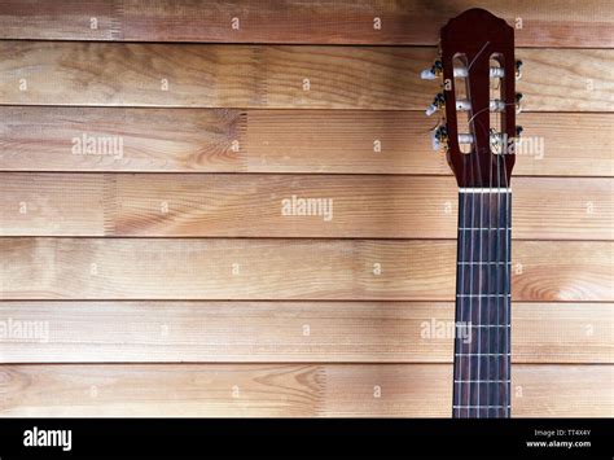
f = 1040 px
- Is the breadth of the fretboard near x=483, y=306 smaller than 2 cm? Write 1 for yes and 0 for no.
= 0
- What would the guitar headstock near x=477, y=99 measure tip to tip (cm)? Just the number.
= 17.7
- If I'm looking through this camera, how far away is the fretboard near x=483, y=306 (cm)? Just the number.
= 103.2
